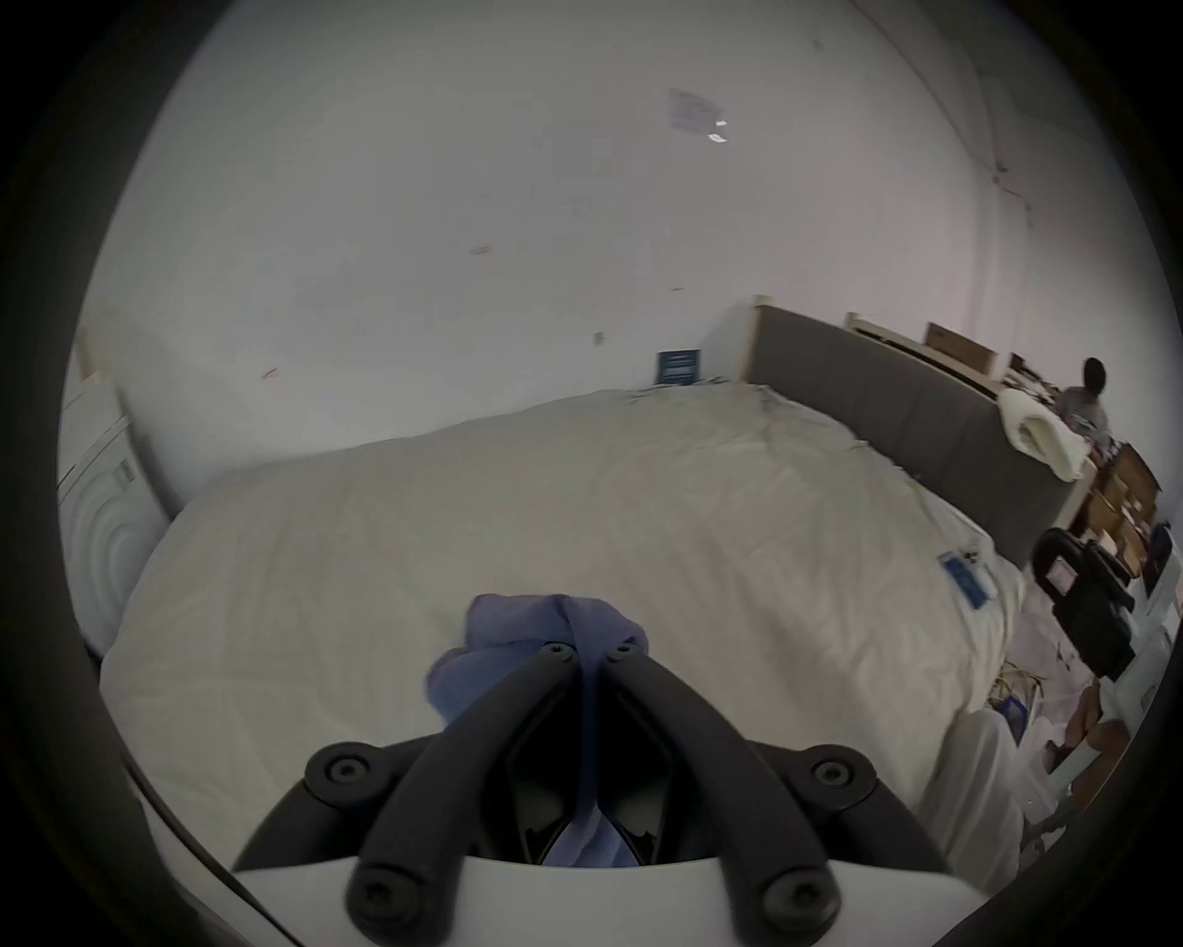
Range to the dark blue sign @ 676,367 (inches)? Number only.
46.8
